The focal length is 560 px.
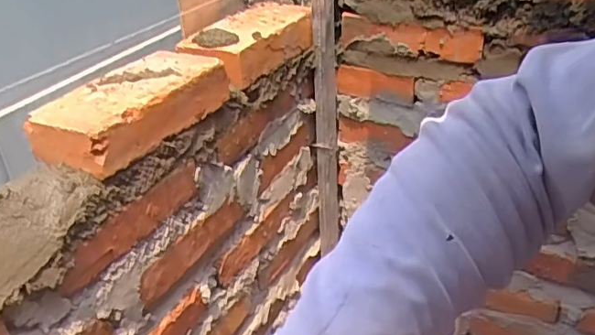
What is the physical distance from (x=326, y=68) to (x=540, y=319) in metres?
0.496

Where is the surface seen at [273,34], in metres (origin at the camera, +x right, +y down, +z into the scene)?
(-0.028, -0.155, 0.646)

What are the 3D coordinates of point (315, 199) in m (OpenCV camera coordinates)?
(0.027, 0.050, 0.854)

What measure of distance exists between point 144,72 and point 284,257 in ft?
1.206

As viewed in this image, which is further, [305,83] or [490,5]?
[305,83]

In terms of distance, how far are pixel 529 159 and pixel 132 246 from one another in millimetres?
376

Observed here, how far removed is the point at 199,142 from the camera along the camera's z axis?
1.885 ft

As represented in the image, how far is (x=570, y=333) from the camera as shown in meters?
0.834

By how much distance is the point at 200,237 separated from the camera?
2.020 ft

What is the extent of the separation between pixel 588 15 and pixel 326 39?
306 mm

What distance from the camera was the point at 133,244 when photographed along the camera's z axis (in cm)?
52.4

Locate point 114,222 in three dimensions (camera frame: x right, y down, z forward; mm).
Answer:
(-163, 49, 494)

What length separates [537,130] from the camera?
0.898 feet

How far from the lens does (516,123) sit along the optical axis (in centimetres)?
28.0

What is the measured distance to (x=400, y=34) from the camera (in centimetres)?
70.0

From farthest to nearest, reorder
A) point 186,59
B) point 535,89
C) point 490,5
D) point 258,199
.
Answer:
point 258,199, point 490,5, point 186,59, point 535,89

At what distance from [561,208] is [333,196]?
0.592 m

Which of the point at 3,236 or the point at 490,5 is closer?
the point at 3,236

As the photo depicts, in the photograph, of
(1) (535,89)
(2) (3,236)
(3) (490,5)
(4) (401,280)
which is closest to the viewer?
(4) (401,280)

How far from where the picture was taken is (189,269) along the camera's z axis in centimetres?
61.4

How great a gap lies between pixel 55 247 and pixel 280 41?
13.95 inches

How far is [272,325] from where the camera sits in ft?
2.730
